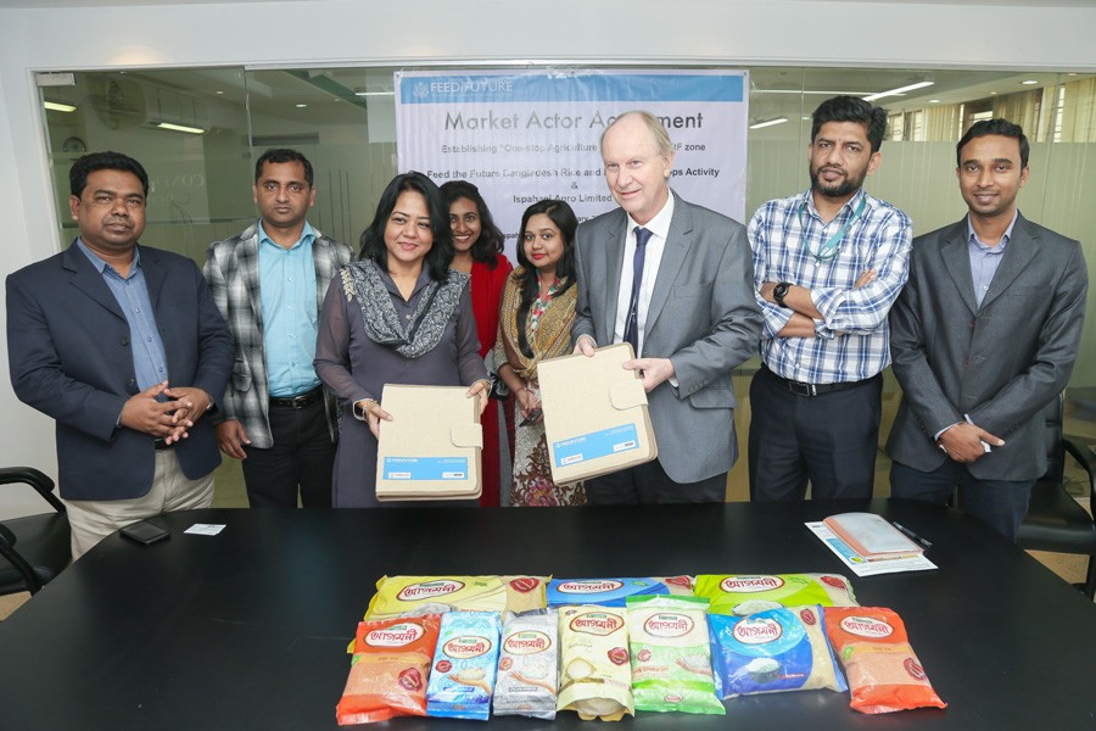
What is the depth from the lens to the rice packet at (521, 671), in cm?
123.3
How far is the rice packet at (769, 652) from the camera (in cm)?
124.6
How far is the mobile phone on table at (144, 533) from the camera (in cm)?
189.6
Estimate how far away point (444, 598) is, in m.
1.483
